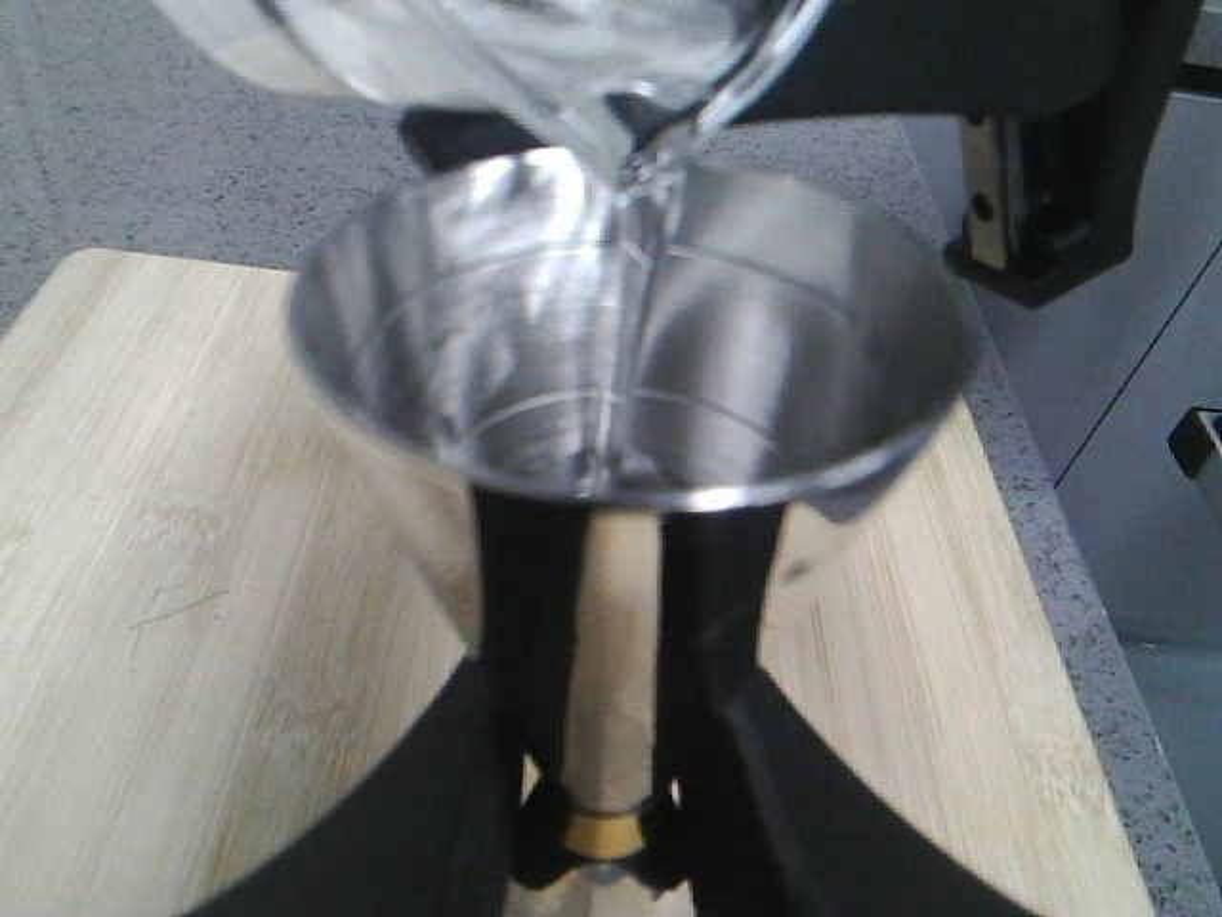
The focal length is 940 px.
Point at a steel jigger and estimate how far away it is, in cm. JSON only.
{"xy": [684, 415], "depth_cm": 11.1}
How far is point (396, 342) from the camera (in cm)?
7.7
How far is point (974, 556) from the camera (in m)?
0.247
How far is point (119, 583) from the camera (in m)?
0.208
